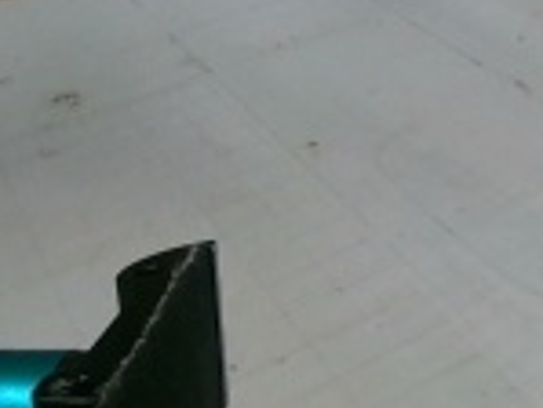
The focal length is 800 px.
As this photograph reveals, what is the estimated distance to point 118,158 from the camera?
0.413 metres

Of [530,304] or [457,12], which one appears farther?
[457,12]

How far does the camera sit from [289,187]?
369 mm

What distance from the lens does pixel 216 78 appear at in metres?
0.469

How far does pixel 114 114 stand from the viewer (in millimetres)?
450

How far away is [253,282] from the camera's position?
12.61 inches

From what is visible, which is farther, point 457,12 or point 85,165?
point 457,12

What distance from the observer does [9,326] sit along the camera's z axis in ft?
1.058

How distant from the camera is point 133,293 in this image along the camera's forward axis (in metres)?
0.090

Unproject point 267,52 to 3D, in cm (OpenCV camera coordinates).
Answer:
(0.0, -9.0, 48.6)

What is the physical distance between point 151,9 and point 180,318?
1.637ft

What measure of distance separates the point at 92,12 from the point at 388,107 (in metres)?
0.251

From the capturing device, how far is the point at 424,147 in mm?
381

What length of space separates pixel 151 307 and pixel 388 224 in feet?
0.852

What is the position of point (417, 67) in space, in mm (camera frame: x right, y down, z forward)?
(83, -77, 447)

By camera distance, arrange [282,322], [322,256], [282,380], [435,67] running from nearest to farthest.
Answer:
[282,380] < [282,322] < [322,256] < [435,67]

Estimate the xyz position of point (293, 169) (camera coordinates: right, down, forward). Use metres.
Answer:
(0.012, -0.016, 0.382)

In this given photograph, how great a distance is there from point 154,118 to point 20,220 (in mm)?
95

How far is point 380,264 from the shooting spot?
31.8 centimetres

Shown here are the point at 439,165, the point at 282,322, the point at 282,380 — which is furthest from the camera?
the point at 439,165

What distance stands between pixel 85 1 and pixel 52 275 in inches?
11.82

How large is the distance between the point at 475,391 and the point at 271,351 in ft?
0.247
